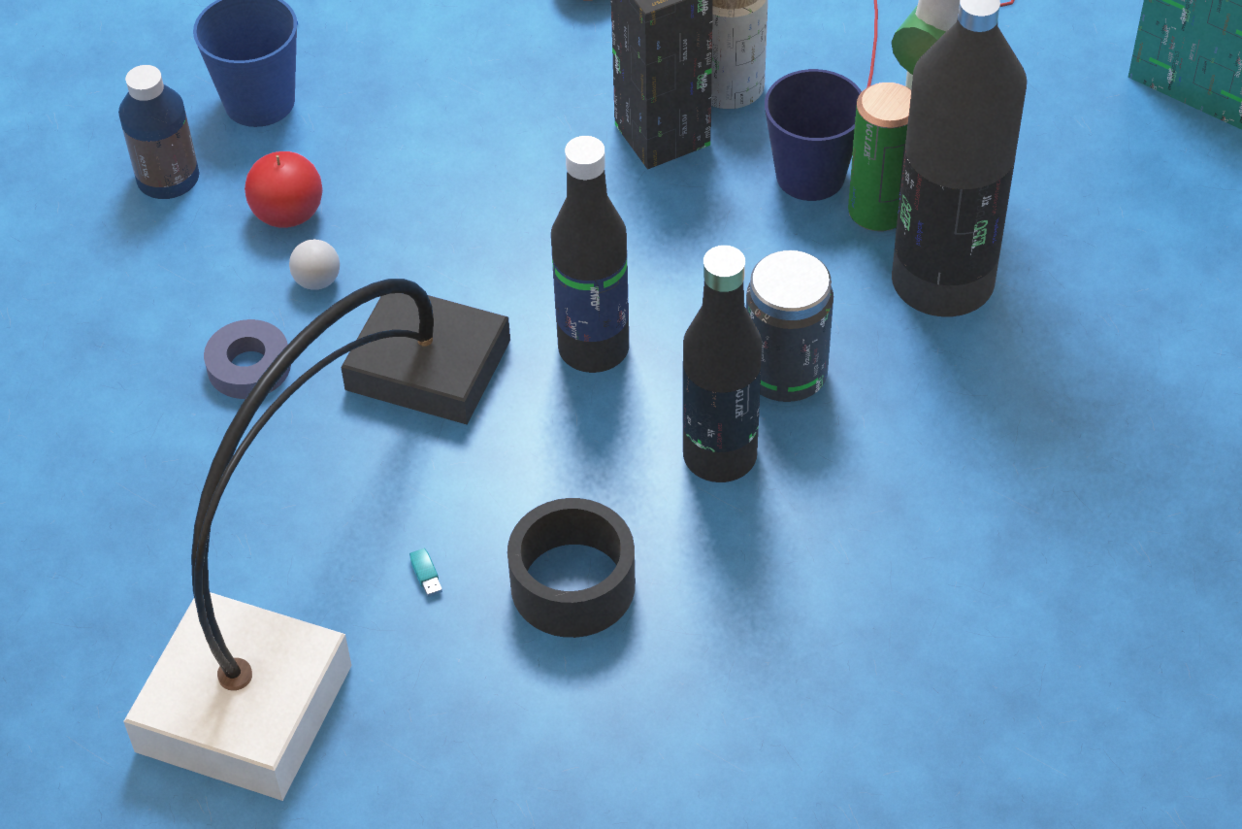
1. Quick check: width of the roll of tape located at (566, 530)?
A. 14 cm B. 7 cm C. 9 cm
C
2. Exceeds 20 cm in width: the cup located at (811, 131)?
A. No B. Yes
A
3. How long do you think the cup located at (811, 131) is?
A. 11 cm B. 6 cm C. 3 cm D. 20 cm
A
